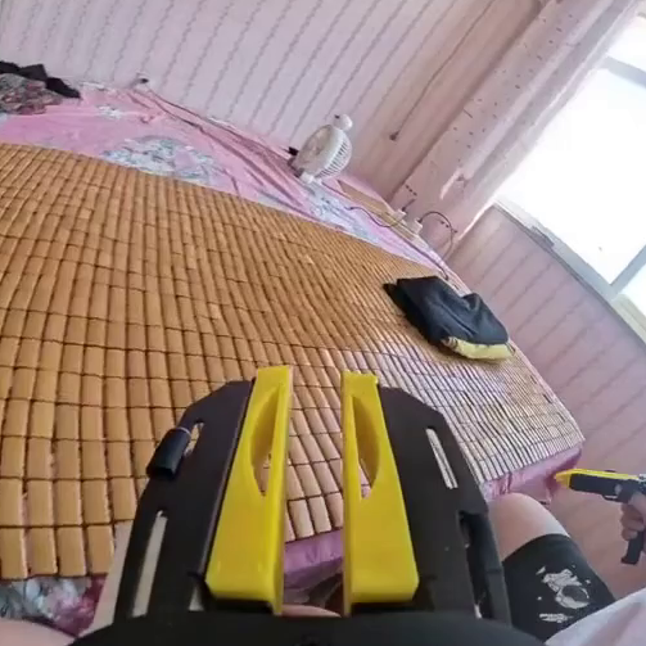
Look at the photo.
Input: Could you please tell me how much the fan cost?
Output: Sorry, the photo can't show that.
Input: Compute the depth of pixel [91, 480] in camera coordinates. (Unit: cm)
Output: It's about 26.8 cm away.
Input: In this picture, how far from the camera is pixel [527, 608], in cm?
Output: 30.6 cm.
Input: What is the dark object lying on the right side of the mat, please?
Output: It is a folded piece of black fabric, with some yellow at its lower edge.
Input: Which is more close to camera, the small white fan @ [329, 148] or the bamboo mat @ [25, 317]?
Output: It looks like the bamboo mat is nearer.
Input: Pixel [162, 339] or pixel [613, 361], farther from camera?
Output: Pixel [613, 361], it's more distant.
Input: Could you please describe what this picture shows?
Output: A yellow and black gripper is held in front of a bed covered with a tan tiled mat, with folded dark fabric, a small fan and a bright window in a pink-walled room.
